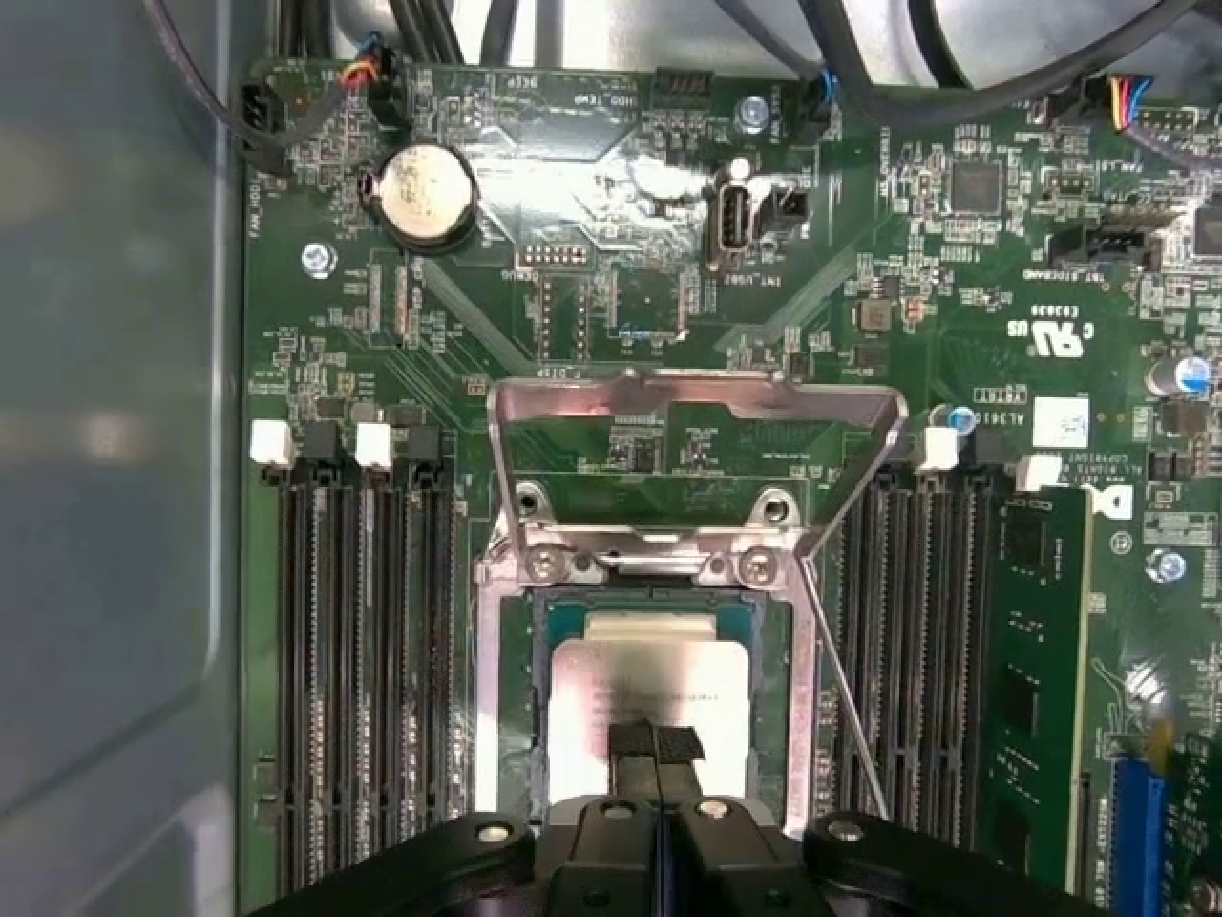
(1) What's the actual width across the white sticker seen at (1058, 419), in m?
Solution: 0.013 metres.
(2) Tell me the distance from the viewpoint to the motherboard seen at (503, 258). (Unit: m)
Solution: 0.167 metres.
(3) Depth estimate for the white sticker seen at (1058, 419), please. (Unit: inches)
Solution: 6.8 inches.
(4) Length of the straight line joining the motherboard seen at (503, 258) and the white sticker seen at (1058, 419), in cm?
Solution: 13.2 centimetres.
